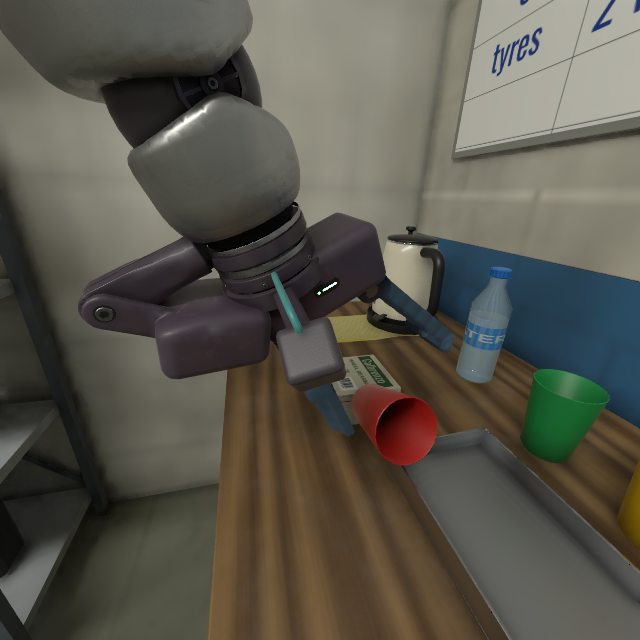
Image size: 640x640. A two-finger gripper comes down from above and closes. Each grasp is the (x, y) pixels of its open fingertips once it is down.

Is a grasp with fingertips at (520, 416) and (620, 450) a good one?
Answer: No

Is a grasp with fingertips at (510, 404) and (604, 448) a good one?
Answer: No

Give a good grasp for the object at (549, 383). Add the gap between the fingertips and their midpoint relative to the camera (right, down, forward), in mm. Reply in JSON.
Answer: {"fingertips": [[520, 389], [609, 423]], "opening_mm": 90, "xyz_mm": [304, 107, 376]}

